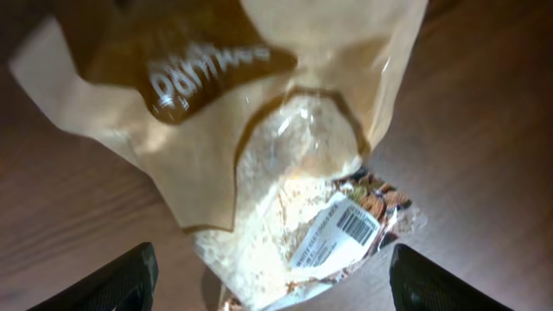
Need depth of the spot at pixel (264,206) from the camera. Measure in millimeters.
122 mm
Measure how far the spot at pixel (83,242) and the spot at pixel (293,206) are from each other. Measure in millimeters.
120 mm
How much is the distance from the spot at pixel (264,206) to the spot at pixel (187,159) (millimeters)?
39 mm
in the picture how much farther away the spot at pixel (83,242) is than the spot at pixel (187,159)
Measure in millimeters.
32 mm
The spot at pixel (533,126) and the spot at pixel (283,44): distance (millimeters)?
230 mm
